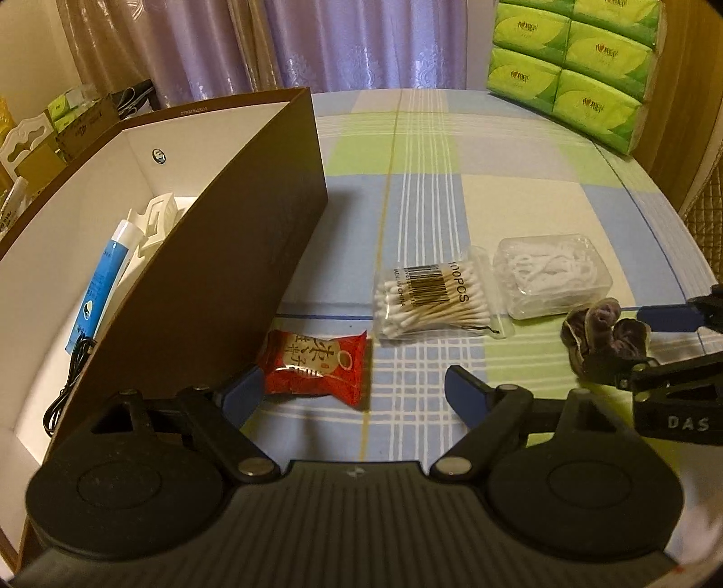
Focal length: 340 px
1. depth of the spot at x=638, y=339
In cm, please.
15.8 centimeters
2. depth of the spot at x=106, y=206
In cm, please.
28.7 centimeters
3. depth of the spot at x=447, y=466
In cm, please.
6.2 centimeters
